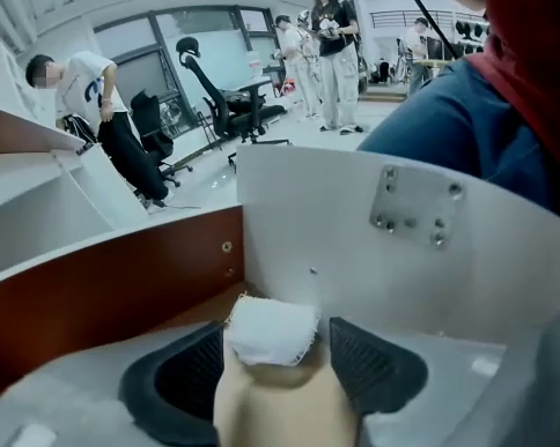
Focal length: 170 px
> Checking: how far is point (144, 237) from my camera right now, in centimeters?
10.2 centimeters
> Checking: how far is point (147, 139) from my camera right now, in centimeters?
144.3 centimeters
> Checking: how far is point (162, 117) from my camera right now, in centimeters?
216.5 centimeters
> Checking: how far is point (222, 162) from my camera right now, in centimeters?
194.2 centimeters
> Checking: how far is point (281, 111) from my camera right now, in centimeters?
128.3 centimeters
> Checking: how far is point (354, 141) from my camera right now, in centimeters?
157.4 centimeters
